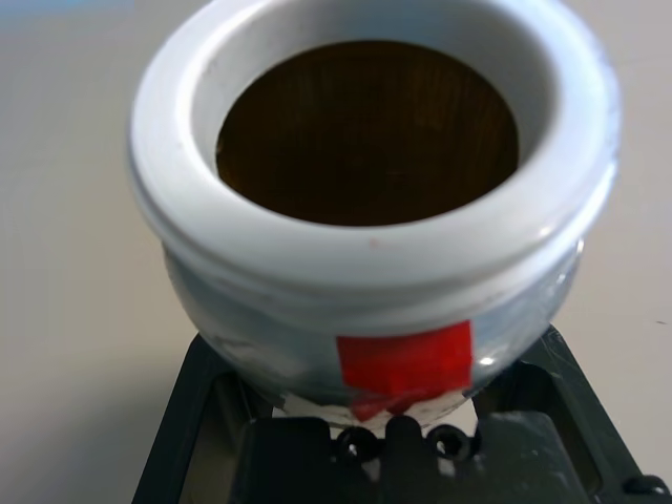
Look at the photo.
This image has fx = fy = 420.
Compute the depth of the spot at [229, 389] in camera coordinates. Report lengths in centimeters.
8.6
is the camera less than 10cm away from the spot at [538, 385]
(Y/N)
Y
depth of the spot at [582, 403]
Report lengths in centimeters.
7.5
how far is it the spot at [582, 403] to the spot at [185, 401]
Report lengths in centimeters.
7.3
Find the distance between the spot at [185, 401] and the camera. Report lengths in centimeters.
7.9
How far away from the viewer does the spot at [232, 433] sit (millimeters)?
88
